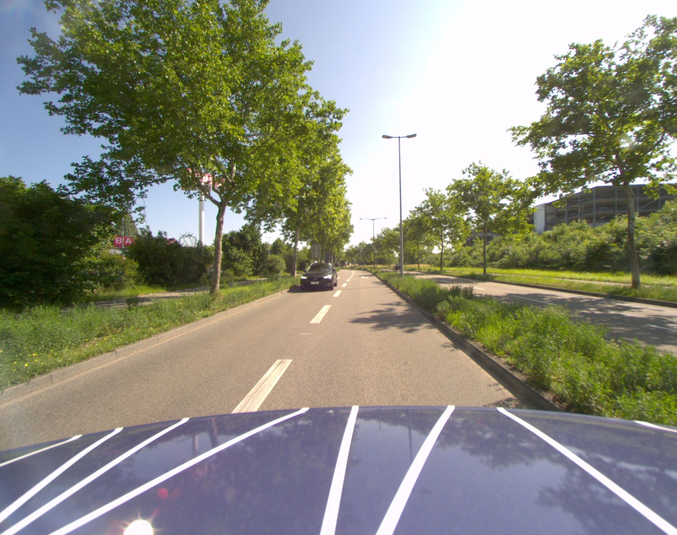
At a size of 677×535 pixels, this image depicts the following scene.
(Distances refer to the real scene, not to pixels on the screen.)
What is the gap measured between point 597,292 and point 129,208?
68.8ft

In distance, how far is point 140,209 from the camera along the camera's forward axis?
13685 millimetres

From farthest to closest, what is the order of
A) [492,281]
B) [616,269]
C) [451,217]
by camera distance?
1. [451,217]
2. [616,269]
3. [492,281]

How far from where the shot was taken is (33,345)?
5025mm

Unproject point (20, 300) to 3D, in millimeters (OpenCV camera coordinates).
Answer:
(-11642, 1195, 11198)

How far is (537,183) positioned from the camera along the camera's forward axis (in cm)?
1394

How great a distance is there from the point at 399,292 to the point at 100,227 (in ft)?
46.6

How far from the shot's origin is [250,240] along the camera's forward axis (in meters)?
34.4

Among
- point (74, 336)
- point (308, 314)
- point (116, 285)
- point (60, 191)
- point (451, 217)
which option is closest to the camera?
point (74, 336)

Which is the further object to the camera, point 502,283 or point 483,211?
point 483,211

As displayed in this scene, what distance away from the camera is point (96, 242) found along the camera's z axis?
1313cm

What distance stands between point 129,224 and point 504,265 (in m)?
43.8

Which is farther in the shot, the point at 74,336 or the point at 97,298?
the point at 97,298

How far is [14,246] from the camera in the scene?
11.4 m

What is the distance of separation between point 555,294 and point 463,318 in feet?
29.6

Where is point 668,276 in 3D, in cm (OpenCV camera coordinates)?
(2086, 58, 1653)

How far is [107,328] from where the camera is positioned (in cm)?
646

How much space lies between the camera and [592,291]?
11.7 meters

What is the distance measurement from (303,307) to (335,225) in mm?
15512

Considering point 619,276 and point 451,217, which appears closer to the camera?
point 619,276

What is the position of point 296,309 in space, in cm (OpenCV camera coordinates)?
(-155, 157, 1083)

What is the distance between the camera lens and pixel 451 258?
70.3 m

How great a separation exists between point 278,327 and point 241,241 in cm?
2961
